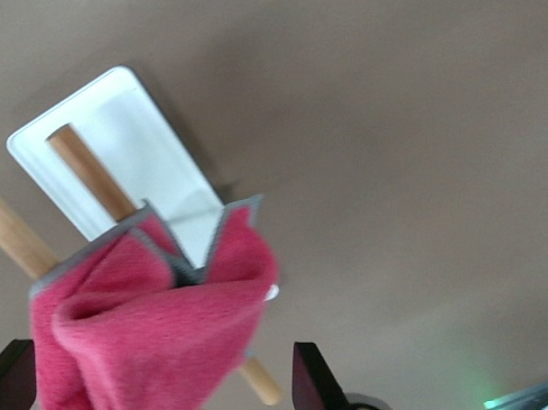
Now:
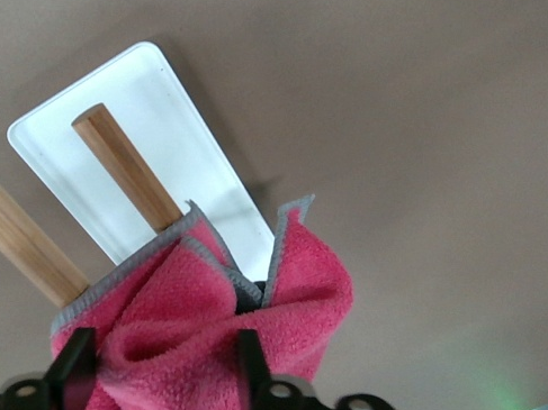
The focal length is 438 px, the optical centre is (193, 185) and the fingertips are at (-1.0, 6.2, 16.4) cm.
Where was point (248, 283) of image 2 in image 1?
[187, 266]
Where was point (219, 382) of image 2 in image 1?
[148, 339]
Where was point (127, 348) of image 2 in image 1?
[74, 312]
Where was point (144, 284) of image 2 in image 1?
[98, 264]
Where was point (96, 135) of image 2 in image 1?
[65, 147]
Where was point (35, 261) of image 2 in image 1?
[16, 243]
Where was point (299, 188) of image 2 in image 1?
[260, 189]
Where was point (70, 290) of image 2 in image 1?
[42, 267]
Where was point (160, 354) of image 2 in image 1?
[96, 314]
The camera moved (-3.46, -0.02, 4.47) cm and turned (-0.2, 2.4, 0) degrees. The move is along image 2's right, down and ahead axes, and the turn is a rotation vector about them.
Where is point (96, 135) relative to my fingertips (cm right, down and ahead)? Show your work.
In image 1: (65, 147)
Lens distortion: small
Corrected for the turn = (65, 147) rotated by (0.2, -2.4, 0) degrees = (45, 145)
Shift in x = 45 - 96 = -51 px
Pixels from centre = 45 - 193 = -148 px
Depth = (focal length * move right - pixels from centre * move ahead) / shift = (438 * (-3.46) - (-148) * 4.47) / (-51) = (-1515.48 - (-661.56)) / (-51) = -853.92 / (-51) = 16.7 cm
Right of the camera = (x - centre x) * depth / focal length = (96 - 193) * 16.7 / 438 = -3.7 cm
Down from the camera = (y - centre y) * depth / focal length = (135 - 185) * 16.7 / 438 = -1.9 cm
Offset = (right, down, depth) - fingertips = (-3.7, -1.9, 16.7) - (-1.0, 6.2, 16.4) = (-2.7, -8.1, 0.3) cm
Is that point where the fingertips would close? no
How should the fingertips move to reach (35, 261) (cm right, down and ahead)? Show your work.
In image 1: (16, 243)
Lens distortion: small
Corrected for the turn = (16, 243) rotated by (0.2, -2.4, 0) degrees = (-6, 242)
Shift in x = -6 - 35 = -41 px
Pixels from centre = -6 - 193 = -199 px
Depth = (focal length * move right - pixels from centre * move ahead) / shift = (438 * (-3.46) - (-199) * 4.47) / (-41) = (-1515.48 - (-889.53)) / (-41) = -625.95 / (-41) = 15.3 cm
Right of the camera = (x - centre x) * depth / focal length = (35 - 193) * 15.3 / 438 = -5.5 cm
Down from the camera = (y - centre y) * depth / focal length = (261 - 185) * 15.3 / 438 = 2.7 cm
Offset = (right, down, depth) - fingertips = (-5.5, 2.7, 15.3) - (-1.0, 6.2, 16.4) = (-4.5, -3.5, -1.1) cm
Is that point where the fingertips would close? no
